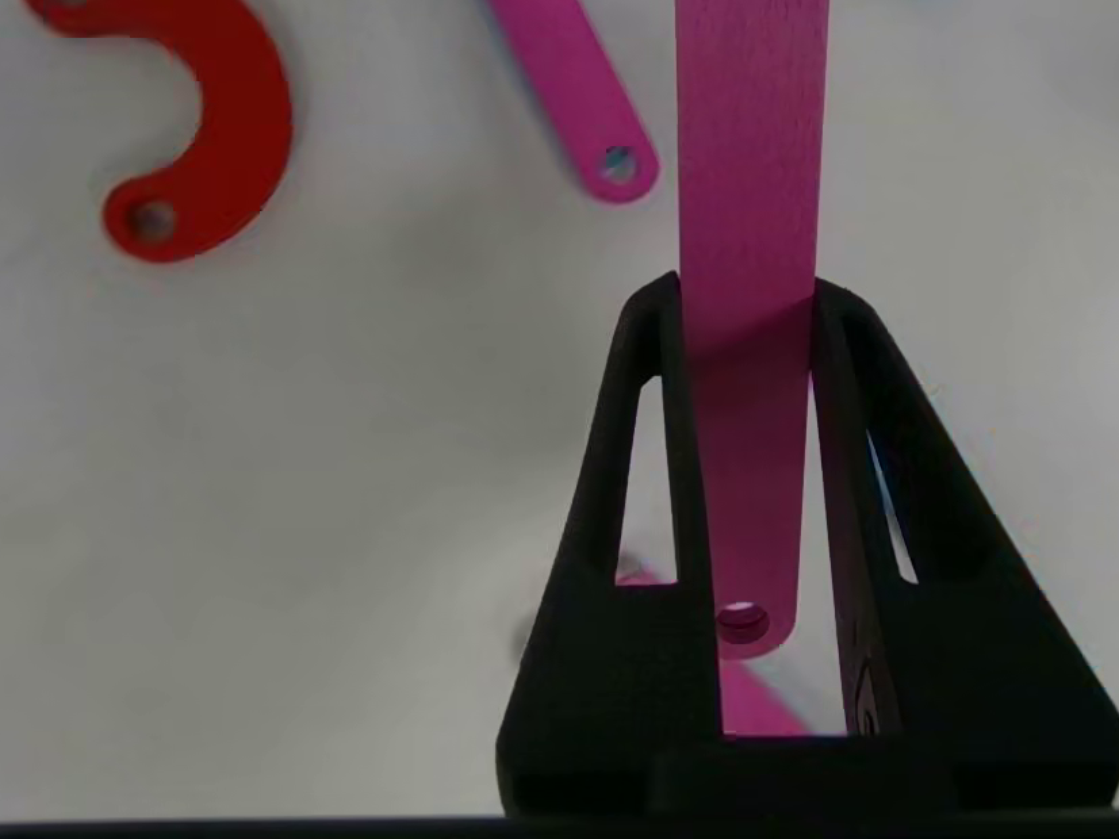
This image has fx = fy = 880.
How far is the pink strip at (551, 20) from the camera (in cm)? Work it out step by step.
Physical span: about 2.0 cm
Opposite edges: (509, 42), (581, 5)
Span in the image = sqrt((581 - 509)^2 + (42 - 5)^2) = 81 px
Distance = focal length * physical span / span in the image = 880 * 2.0 / 81 = 21.7 cm
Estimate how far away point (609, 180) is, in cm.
21.8
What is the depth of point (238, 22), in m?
0.190
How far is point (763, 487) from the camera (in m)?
0.129
